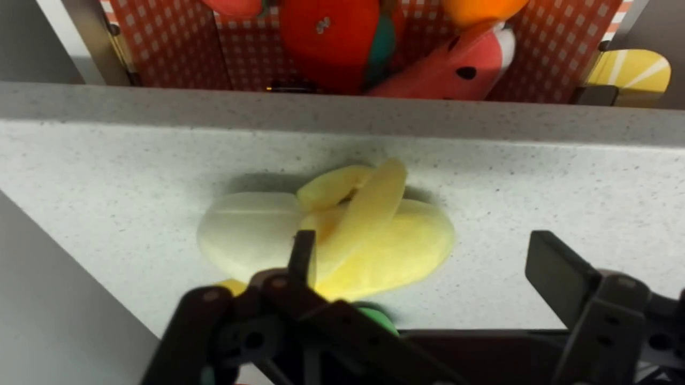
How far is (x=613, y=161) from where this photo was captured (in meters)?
0.187

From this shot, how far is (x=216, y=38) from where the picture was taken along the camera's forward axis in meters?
0.298

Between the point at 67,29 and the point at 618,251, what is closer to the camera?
the point at 67,29

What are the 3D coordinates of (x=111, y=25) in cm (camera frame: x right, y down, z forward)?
(-12.3, -8.9, 20.8)

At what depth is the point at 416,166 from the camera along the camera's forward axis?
193mm

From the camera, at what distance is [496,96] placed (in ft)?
0.959

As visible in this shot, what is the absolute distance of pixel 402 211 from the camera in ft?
0.634

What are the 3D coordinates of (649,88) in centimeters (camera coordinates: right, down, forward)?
(16.6, -5.7, 21.3)

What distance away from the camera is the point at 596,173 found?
193 millimetres

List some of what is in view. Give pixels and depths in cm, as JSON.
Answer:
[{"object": "red plush", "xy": [332, 43], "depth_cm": 22.7}, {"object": "watermelon-like plush", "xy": [455, 69], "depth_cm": 23.7}]

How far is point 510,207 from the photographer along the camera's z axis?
8.59 inches

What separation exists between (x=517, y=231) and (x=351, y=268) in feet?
0.376

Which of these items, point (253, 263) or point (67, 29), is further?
point (67, 29)

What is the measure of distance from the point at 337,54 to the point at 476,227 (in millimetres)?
132

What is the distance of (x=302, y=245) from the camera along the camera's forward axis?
5.54 inches

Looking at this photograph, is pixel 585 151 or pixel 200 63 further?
pixel 200 63

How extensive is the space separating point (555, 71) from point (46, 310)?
461mm

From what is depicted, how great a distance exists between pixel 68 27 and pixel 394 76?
0.191 meters
